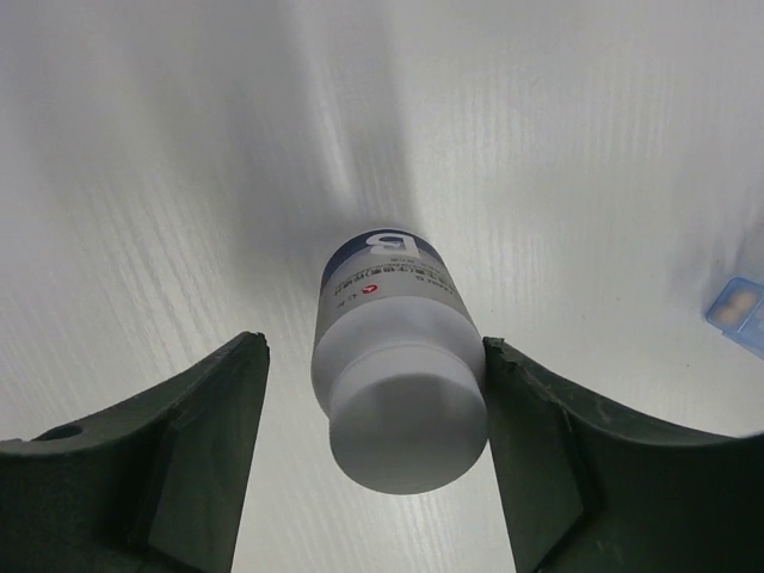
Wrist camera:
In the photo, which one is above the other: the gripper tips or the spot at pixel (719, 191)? In the photo, the spot at pixel (719, 191) is above the gripper tips.
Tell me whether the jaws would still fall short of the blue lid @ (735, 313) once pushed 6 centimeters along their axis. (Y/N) N
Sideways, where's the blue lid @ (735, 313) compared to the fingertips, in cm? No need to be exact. 17 centimeters to the right or so.
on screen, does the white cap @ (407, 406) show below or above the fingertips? The white cap @ (407, 406) appears below the fingertips in the picture.
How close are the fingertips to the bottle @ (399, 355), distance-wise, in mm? approx 44 millimeters
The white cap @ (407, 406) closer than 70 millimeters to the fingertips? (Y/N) Y
